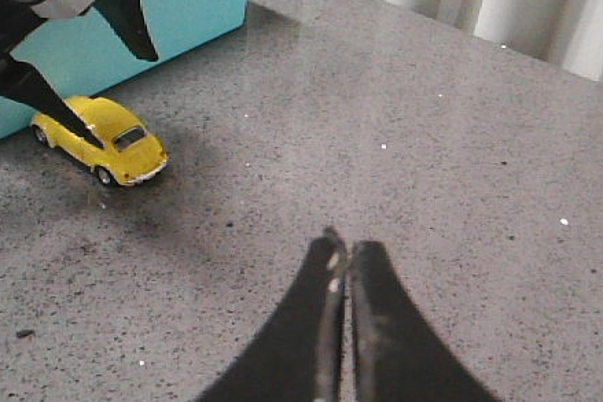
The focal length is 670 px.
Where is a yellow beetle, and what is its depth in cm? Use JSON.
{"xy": [131, 157], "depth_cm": 47.0}
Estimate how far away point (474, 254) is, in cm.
47.3
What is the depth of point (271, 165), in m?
0.523
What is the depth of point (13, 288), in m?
0.396
